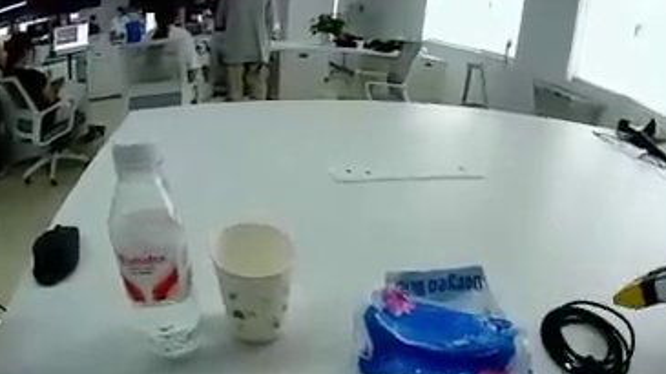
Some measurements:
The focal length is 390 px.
the paper cup width, estimated (centimetres): 5.2
the paper cup length (centimetres): 9.8
